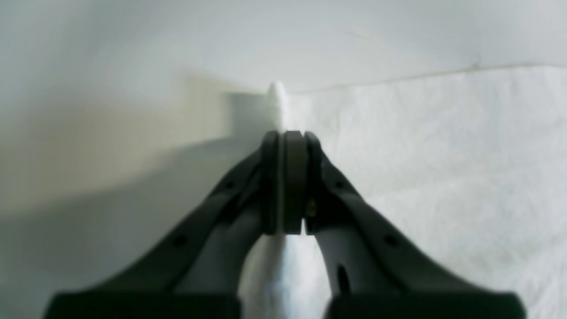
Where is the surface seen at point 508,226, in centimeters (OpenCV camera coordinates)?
(13.6, 4.0, 14.6)

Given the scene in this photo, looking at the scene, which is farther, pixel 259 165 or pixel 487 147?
pixel 487 147

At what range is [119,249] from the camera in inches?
4.87

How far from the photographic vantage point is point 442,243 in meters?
0.143

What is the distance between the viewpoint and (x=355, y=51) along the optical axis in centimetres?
14.6

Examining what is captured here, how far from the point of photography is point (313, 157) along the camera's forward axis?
0.314ft

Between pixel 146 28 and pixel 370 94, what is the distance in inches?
5.45

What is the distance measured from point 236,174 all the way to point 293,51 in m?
0.090

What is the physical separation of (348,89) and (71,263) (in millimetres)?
177

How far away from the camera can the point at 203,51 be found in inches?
5.43

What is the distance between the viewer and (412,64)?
0.488 ft

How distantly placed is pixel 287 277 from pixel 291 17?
0.485ft

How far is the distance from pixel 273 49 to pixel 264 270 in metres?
0.122

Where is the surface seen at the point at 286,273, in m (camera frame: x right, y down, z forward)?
(-0.001, 0.057, 0.123)

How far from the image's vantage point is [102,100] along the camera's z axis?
13.1 centimetres

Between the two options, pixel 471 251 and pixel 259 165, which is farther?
pixel 471 251

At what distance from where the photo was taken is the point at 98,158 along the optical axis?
5.00 inches

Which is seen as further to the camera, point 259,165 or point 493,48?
point 493,48

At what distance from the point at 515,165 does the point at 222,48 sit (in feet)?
0.644

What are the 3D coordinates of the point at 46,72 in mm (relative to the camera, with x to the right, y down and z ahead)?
(-135, -50, 131)

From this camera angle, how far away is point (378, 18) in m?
0.150
